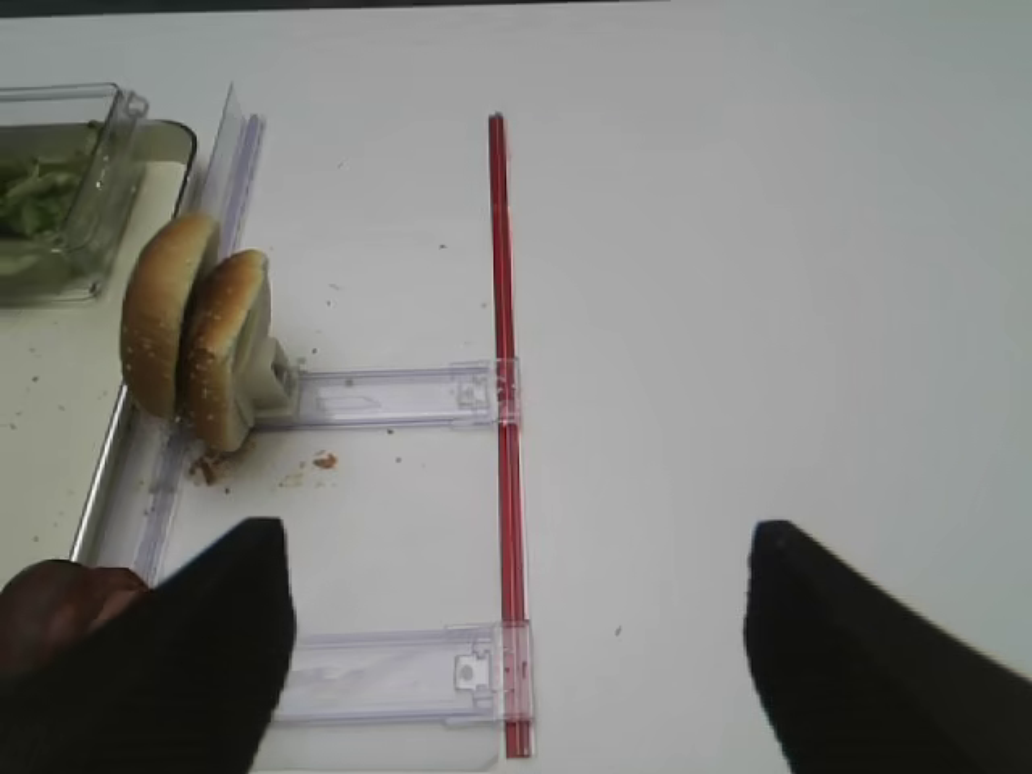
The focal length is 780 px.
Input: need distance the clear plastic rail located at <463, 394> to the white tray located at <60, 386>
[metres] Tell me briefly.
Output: ~0.209 m
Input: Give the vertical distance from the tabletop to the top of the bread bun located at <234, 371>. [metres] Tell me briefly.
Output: Its top is 0.085 m up.
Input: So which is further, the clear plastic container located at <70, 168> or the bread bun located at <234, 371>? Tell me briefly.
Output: The clear plastic container, by depth.
